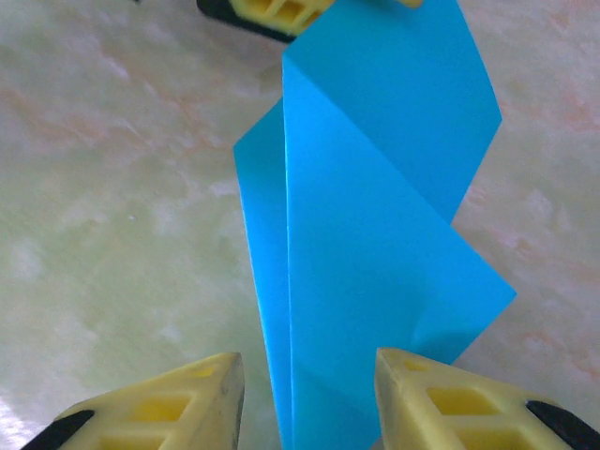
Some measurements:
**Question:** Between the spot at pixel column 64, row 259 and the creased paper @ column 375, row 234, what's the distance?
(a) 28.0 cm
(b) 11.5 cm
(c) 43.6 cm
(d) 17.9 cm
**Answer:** (b) 11.5 cm

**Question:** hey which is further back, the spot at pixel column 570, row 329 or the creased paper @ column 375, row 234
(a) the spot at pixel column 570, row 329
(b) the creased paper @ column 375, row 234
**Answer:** (a) the spot at pixel column 570, row 329

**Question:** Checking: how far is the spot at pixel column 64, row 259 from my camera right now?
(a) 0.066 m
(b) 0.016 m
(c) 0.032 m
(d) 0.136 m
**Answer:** (d) 0.136 m

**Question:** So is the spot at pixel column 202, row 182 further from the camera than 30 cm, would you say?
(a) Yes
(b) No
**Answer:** (b) No

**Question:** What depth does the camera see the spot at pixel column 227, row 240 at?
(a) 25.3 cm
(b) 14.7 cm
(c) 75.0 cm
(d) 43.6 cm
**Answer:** (b) 14.7 cm

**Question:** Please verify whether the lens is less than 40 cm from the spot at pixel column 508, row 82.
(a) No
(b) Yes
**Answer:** (b) Yes

